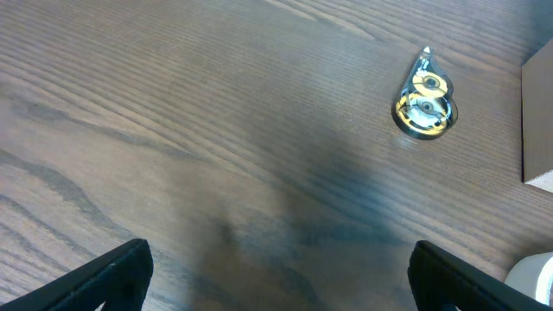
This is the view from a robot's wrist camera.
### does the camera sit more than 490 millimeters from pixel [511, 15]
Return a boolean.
False

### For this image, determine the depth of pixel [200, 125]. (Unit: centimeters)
21.2 centimeters

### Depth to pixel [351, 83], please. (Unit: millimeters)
242 millimeters

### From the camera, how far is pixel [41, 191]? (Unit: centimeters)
18.1 centimeters

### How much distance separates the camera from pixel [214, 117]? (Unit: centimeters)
21.6 centimeters

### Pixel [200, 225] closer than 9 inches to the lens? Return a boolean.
True

